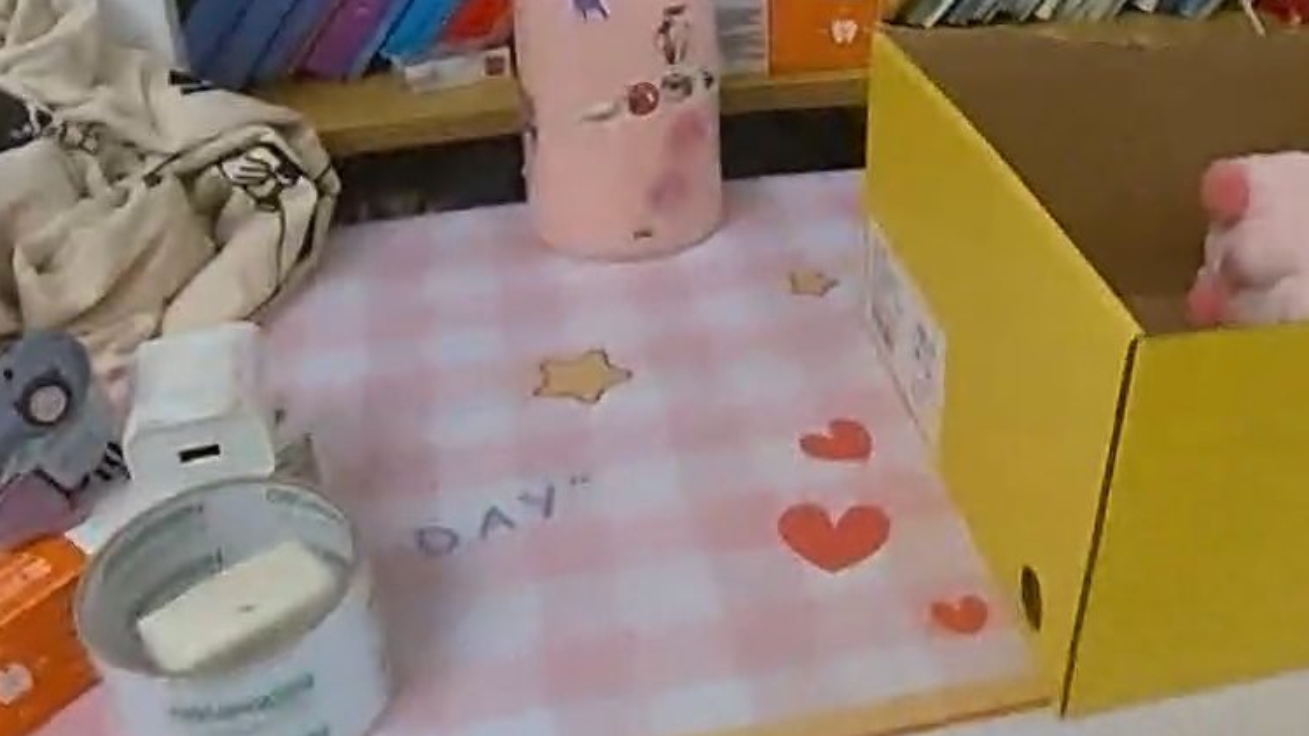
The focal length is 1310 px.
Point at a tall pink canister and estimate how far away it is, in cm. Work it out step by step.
Pixel: (616, 49)
Edges: (513, 63), (719, 48)
Size in the image = √((719 - 513)² + (63 - 48)²) = 207 px
Real size ≈ 8.5 cm
Depth = focal length · real size / size in the image = 1310 · 8.5 / 207 = 53.8 cm
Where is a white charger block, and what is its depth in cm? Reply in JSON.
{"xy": [201, 408], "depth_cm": 35.1}
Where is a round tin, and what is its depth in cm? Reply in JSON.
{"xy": [245, 652], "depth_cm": 30.7}
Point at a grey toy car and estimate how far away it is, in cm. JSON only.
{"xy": [27, 434], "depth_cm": 32.5}
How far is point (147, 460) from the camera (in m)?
0.35
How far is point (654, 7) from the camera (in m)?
0.49
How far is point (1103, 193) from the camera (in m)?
0.49
